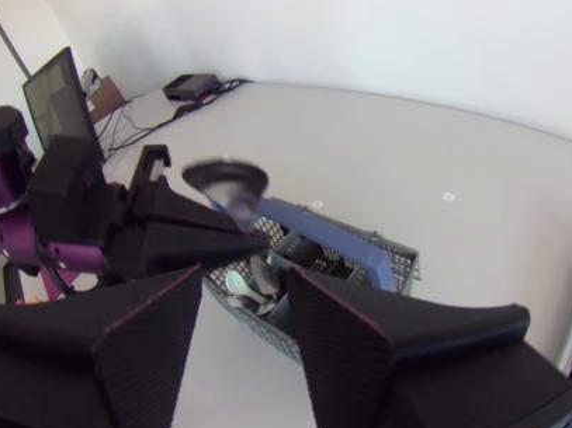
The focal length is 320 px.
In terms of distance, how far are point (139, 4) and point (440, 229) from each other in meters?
1.400

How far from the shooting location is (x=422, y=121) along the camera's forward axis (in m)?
0.638

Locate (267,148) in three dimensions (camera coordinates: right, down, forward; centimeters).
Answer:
(-4.2, -15.4, 73.7)

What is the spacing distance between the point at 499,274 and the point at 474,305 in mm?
63

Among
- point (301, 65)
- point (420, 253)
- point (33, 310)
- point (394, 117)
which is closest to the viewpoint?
point (33, 310)

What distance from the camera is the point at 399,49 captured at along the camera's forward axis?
0.627m

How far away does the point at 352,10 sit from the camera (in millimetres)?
619

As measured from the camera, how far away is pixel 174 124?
1.002 m

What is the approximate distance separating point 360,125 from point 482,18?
14.62 inches

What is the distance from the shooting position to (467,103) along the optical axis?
2.008 ft

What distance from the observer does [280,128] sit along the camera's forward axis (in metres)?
0.781

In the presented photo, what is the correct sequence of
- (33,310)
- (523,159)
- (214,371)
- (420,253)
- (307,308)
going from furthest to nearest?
(523,159)
(420,253)
(214,371)
(307,308)
(33,310)

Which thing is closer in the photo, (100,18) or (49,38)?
(100,18)

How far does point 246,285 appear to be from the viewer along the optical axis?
0.360 metres

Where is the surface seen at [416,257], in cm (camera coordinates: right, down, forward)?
(13.7, 4.7, 31.4)

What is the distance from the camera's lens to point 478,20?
453 mm

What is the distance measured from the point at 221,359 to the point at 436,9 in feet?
2.425

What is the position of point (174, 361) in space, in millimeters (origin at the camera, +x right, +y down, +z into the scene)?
(-31, 44, 82)

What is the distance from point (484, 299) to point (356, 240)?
0.881ft

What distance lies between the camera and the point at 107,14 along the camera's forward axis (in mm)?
1270

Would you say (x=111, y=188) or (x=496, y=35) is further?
(x=496, y=35)

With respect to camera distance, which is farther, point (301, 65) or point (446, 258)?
point (301, 65)

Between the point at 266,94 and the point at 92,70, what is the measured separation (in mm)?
890
